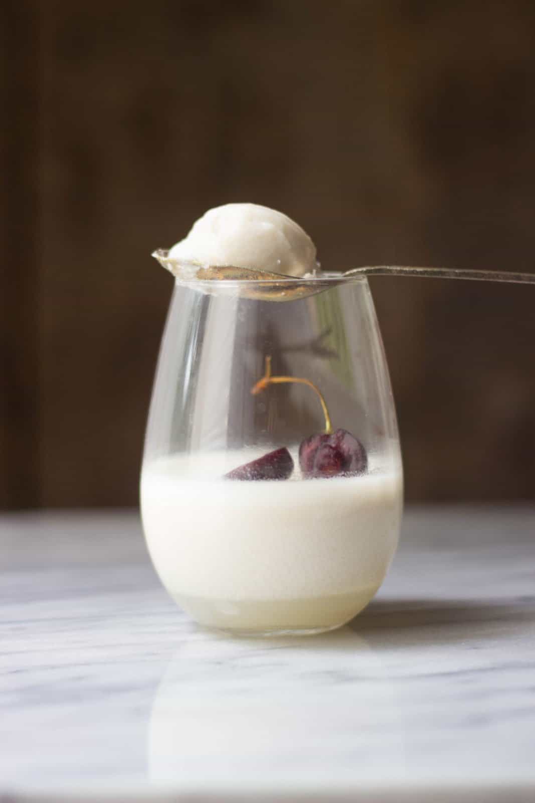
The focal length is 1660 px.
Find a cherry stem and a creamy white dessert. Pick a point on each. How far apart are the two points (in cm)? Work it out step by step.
Cherry stem: at (290, 380), depth ≈ 59.8 cm
Creamy white dessert: at (269, 540), depth ≈ 59.6 cm
Offset in the image plane ≈ 5.8 cm
Depth offset = 59.8 - 59.6 = 0.2 cm
Distance = √(offset in the image plane² + depth offset²) = √(5.8² + 0.2²) = 5.8 cm
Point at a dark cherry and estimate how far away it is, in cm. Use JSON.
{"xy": [332, 454], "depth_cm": 59.7}
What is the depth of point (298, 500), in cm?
59.4
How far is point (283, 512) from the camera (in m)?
0.594
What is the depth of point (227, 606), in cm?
60.6
